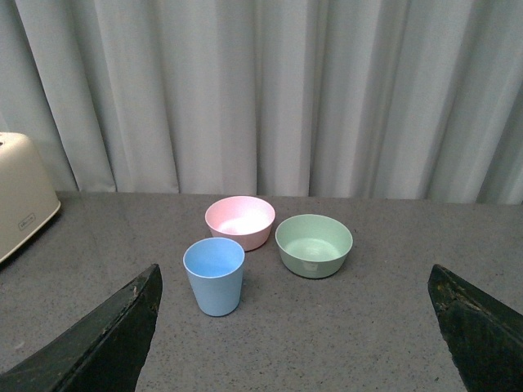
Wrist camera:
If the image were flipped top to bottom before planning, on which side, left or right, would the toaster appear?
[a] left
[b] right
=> a
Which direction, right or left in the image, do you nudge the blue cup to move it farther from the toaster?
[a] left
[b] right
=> b
